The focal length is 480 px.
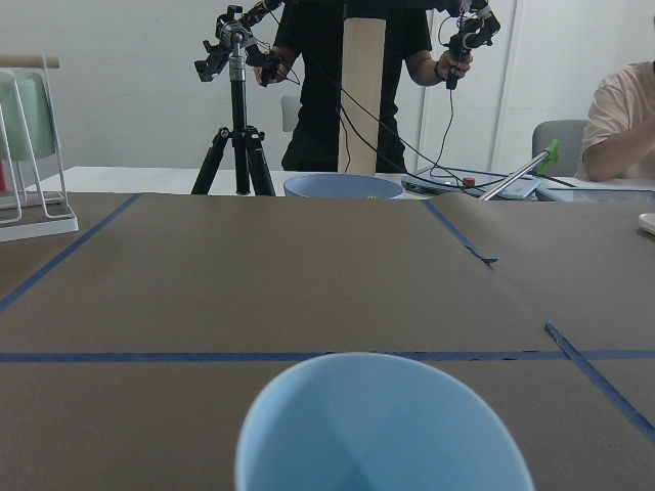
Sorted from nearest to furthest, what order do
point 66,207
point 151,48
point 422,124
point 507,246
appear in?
point 507,246
point 66,207
point 151,48
point 422,124

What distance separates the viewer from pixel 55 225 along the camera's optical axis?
1.629 ft

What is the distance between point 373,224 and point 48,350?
14.55 inches

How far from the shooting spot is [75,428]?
240mm

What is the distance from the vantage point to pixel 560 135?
5.838ft

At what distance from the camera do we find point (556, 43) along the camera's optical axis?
8.033 feet

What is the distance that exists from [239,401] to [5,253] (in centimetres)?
32.2

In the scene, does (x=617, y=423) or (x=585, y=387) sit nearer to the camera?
(x=617, y=423)

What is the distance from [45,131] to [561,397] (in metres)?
0.544

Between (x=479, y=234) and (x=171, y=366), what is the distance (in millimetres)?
386

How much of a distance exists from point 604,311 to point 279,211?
1.235ft

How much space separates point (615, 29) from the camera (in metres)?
2.443

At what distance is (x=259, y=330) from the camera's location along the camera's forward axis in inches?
13.16

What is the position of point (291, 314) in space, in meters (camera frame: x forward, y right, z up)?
(0.358, -0.028, -0.050)

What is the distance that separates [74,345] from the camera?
30.9cm

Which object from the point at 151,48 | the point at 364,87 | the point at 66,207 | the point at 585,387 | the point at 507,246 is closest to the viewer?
the point at 585,387

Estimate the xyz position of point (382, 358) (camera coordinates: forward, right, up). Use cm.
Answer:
(19.3, 2.2, -4.5)

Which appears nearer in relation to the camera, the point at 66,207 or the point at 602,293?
the point at 602,293

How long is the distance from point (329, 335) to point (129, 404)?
134 mm

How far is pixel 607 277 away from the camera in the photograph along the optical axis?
1.464 ft

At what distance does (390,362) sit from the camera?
0.192 meters

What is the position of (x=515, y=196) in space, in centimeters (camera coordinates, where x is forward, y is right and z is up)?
(104.6, 41.1, 11.3)

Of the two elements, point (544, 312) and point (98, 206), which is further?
point (98, 206)
